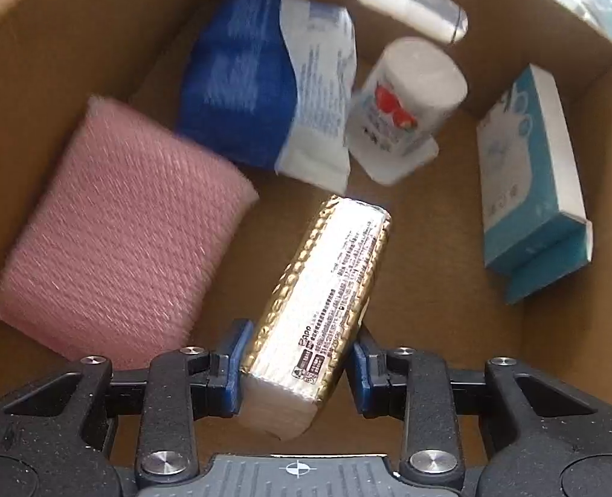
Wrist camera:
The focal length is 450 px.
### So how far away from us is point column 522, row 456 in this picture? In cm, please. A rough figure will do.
6

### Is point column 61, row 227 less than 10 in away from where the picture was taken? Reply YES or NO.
YES

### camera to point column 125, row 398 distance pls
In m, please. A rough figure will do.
0.09

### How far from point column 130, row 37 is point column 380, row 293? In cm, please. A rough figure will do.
17

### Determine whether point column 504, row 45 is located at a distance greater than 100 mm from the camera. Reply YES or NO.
YES

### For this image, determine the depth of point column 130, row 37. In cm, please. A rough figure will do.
18

